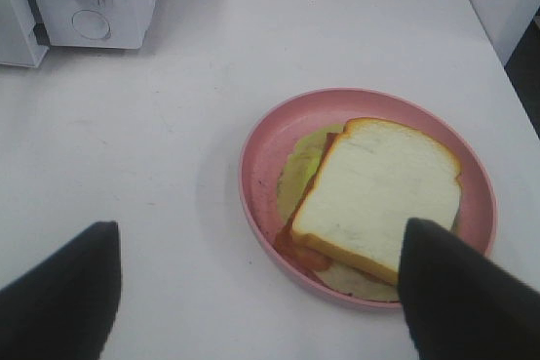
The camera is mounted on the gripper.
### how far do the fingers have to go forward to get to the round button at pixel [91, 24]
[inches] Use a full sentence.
Counting only the direction the gripper points, the round button at pixel [91, 24] is ahead of the jaw tips by 15.4 inches.

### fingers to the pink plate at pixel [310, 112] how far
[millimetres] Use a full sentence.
Distance from the claw tips to the pink plate at pixel [310, 112] is estimated at 346 millimetres.

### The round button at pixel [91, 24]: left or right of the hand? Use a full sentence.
To center on the round button at pixel [91, 24], the arm must translate left.

